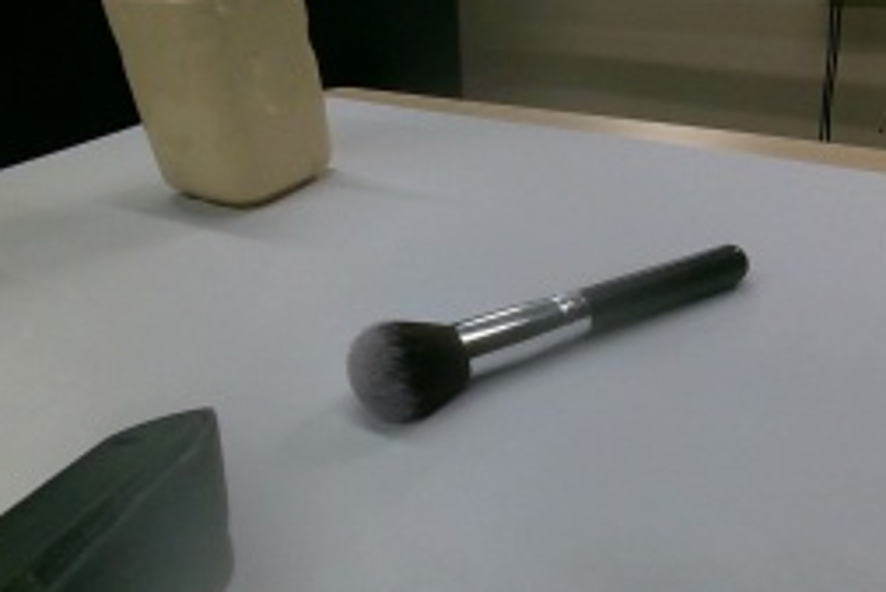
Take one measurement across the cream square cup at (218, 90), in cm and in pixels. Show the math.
Actual size ~ 9.7 cm
Edge pixels: (138, 107), (316, 70)
Size in pixels = sqrt((316 - 138)**2 + (107 - 70)**2) = 182 px
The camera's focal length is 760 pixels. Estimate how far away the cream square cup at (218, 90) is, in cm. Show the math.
Depth = focal length * actual size / size in pixels = 760 * 9.7 / 182 = 40.5 cm
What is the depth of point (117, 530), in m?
0.065
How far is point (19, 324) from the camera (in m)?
0.333
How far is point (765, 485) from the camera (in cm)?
21.9
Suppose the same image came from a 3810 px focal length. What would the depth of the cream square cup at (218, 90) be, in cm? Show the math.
Depth = focal length * actual size / size in pixels = 3810 * 9.7 / 182 = 203.1 cm
